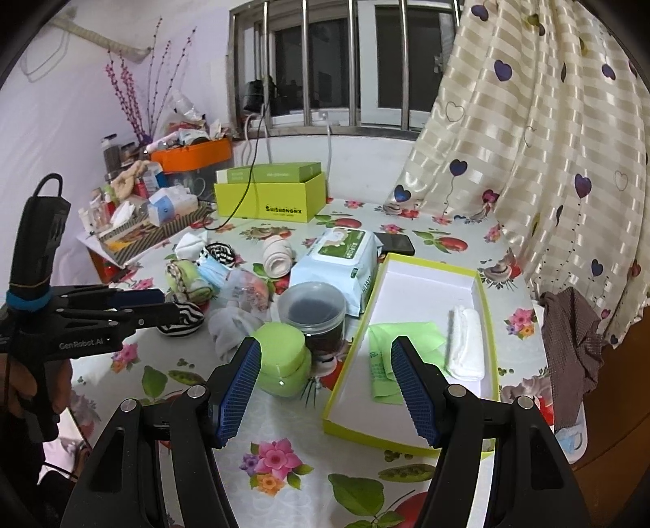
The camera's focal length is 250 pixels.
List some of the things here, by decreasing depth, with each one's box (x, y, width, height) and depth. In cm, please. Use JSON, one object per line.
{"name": "orange plastic basket", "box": [151, 138, 81, 35], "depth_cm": 61.4}
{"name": "yellow-green cardboard box", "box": [214, 173, 112, 50], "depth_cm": 55.5}
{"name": "black smartphone", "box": [375, 232, 40, 24], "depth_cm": 46.6}
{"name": "black white striped sock", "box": [197, 242, 39, 25], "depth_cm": 41.3}
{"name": "rolled white bandage", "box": [263, 235, 30, 44], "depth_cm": 37.1}
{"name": "shallow white green box", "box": [323, 254, 175, 203], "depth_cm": 36.1}
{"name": "wet wipes package", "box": [290, 227, 91, 90], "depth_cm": 31.3}
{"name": "green cloth", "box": [368, 322, 78, 83], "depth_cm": 26.4}
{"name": "round plastic container", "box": [278, 282, 69, 74], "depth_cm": 24.9}
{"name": "rolled white towel", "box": [446, 306, 39, 75], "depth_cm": 21.8}
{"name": "green lidded jar", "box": [251, 322, 60, 75], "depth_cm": 19.3}

